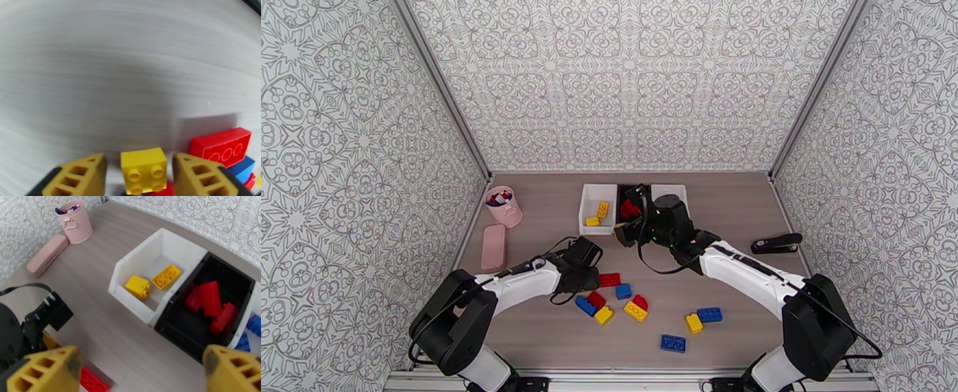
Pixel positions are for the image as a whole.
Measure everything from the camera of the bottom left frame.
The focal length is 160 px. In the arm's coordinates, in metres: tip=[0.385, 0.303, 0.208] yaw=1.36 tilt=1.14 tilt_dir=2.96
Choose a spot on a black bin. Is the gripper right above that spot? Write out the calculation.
Black bin: pixel (172, 314)
Spot straight below the gripper: (154, 373)
Gap right in the picture: about 0.036 m
Gap up in the picture: about 0.102 m
Picture right, in the arm's axes = (cos(yaw), sin(yaw)) = (cos(1.36), sin(1.36)) = (0.209, 0.978)
Picture up, in the arm's axes = (-sin(yaw), cos(yaw)) = (-0.978, 0.209)
Move = gap right * picture right + gap up * picture up = 0.036 * (0.209, 0.978) + 0.102 * (-0.978, 0.209) = (-0.092, 0.057) m
Target = tip + move = (0.385, 0.303) + (-0.092, 0.057) = (0.293, 0.360) m
Distance to move = sqrt((-0.092)^2 + 0.057^2) = 0.108 m
Lined up (within 0.02 m)? 0.108 >= 0.02, so no
